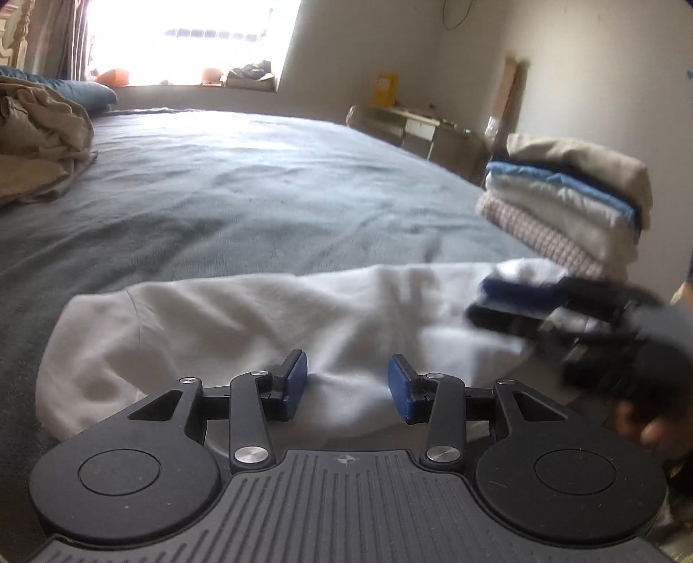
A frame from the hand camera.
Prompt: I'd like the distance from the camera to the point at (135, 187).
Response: roughly 14.2 inches

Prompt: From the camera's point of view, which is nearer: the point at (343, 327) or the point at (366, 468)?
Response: the point at (366, 468)

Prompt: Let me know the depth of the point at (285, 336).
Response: roughly 6.3 inches

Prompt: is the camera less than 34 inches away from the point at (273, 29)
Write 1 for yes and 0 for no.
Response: 0

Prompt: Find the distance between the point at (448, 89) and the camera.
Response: roughly 81.2 inches

